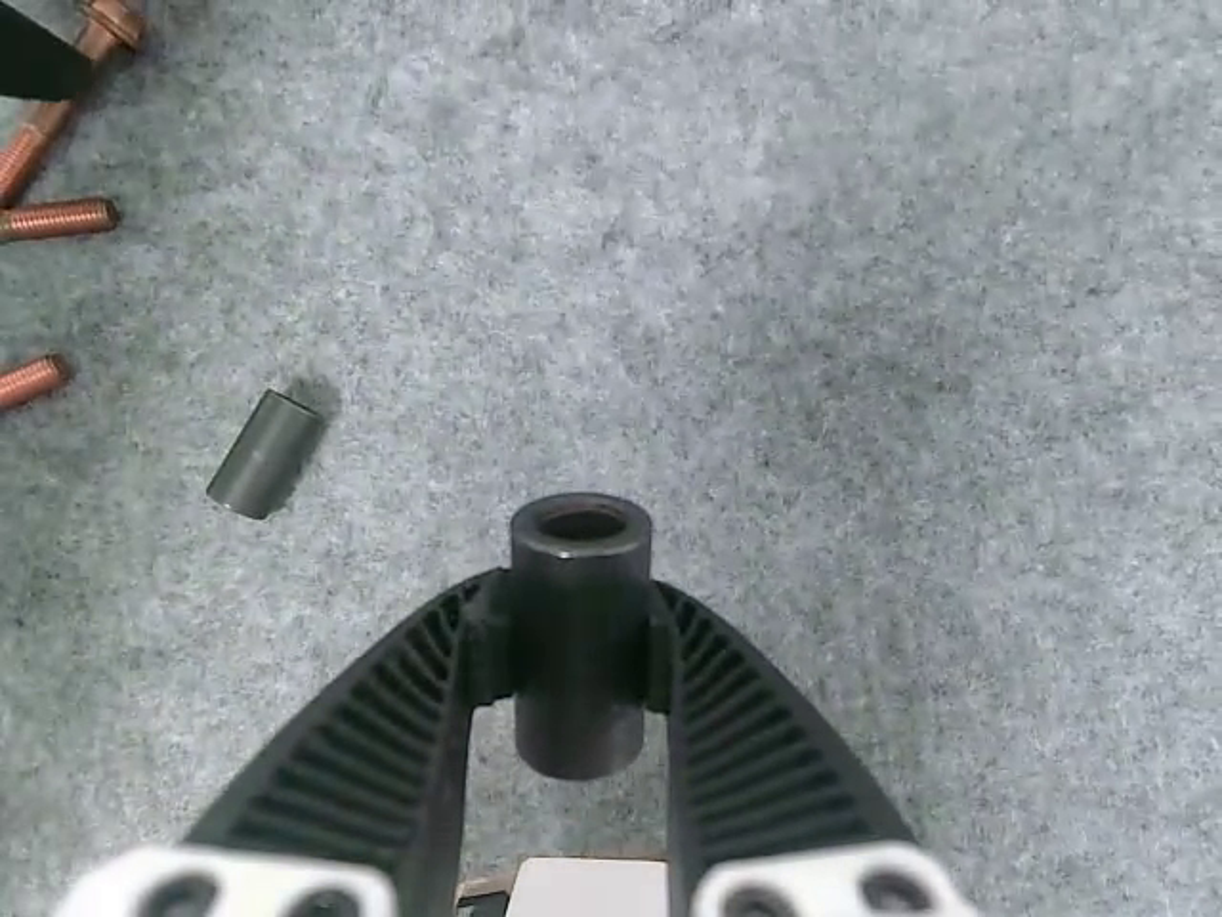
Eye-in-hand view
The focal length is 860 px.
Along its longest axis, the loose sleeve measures 0.035 m.
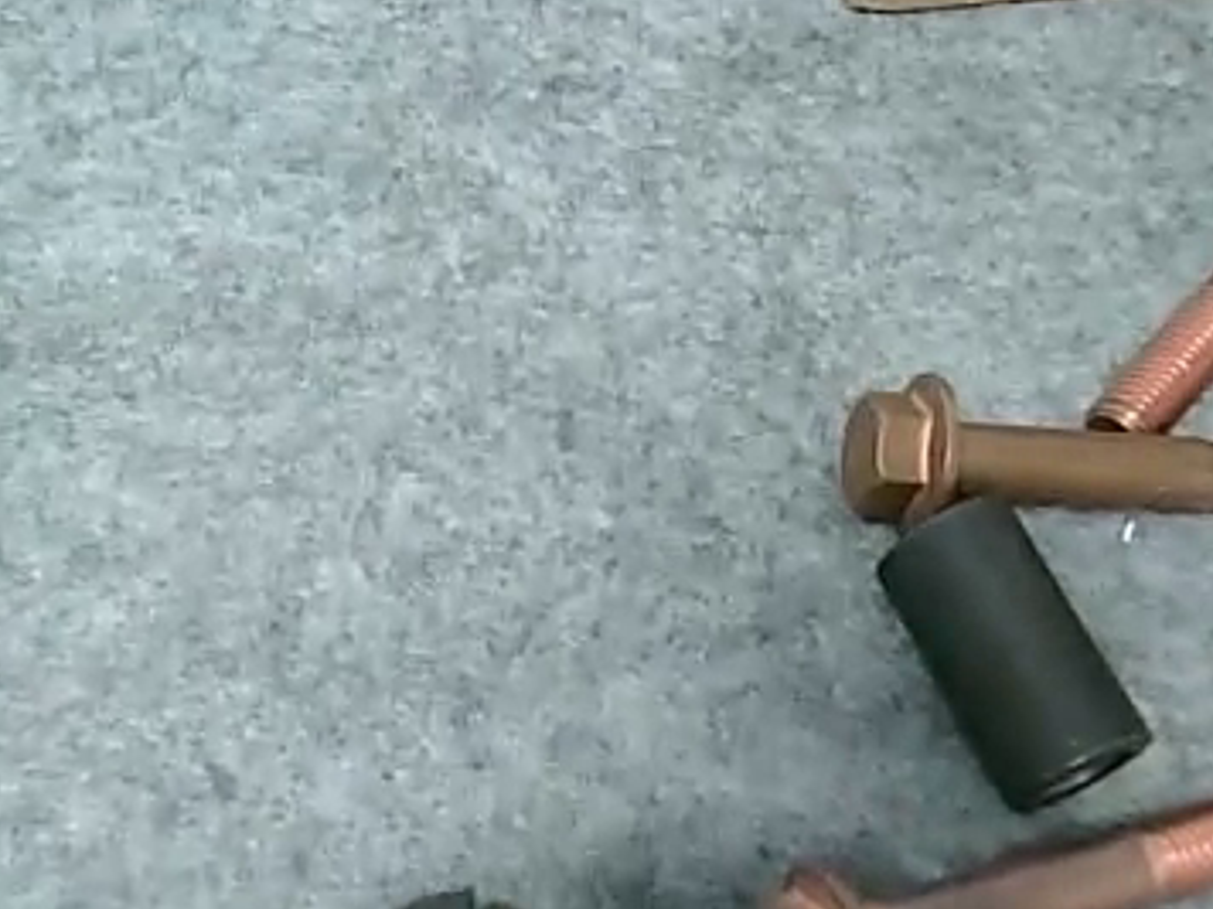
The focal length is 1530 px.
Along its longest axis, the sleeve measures 0.035 m.
